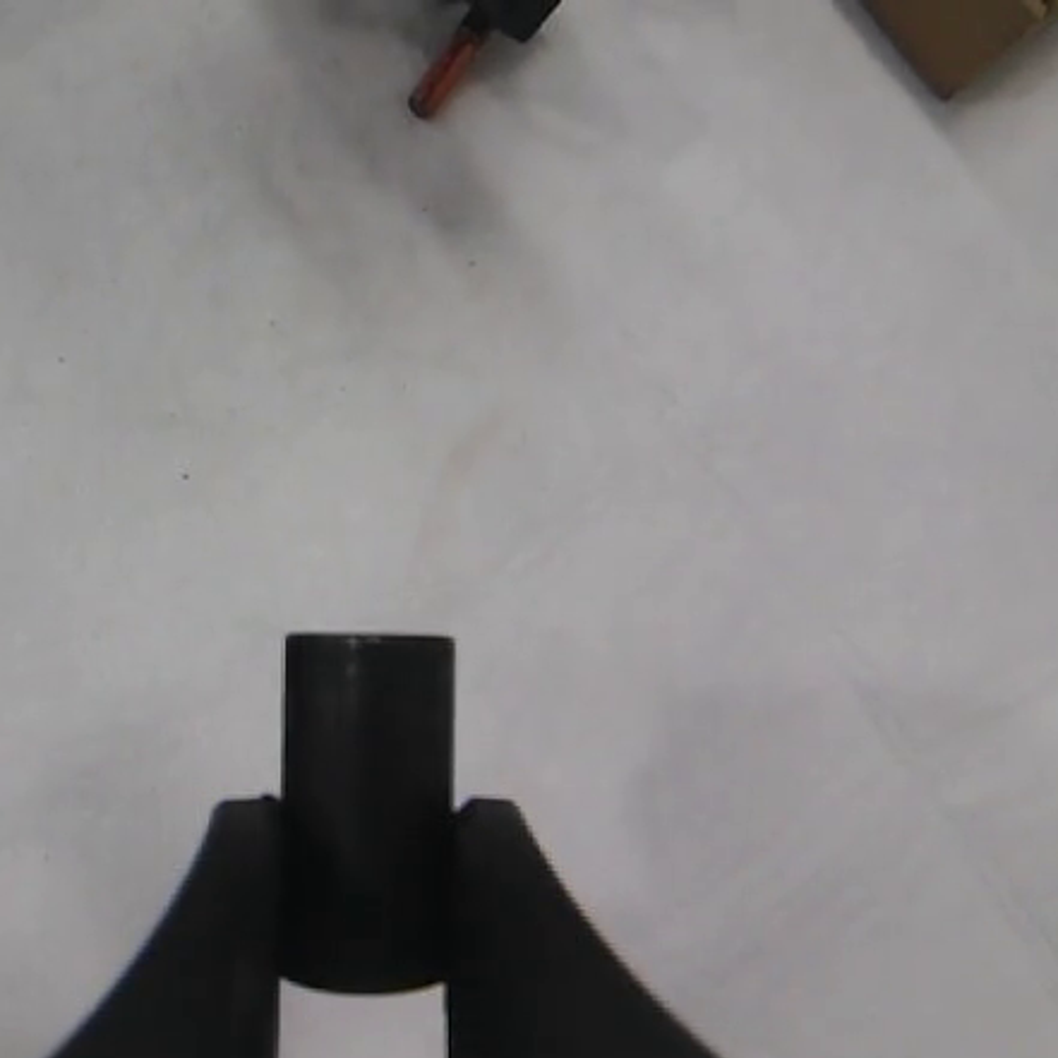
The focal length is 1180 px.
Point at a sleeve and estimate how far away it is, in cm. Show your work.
Position in the image: (365, 807)
Edges: (368, 636), (368, 992)
Size in pixels = 992 - 636 = 356 px
Actual size: about 3.2 cm
Distance from the camera = focal length * actual size / size in pixels = 1180 * 3.2 / 356 = 10.6 cm
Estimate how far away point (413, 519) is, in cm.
36.5
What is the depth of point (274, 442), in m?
0.363
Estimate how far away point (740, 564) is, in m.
0.377
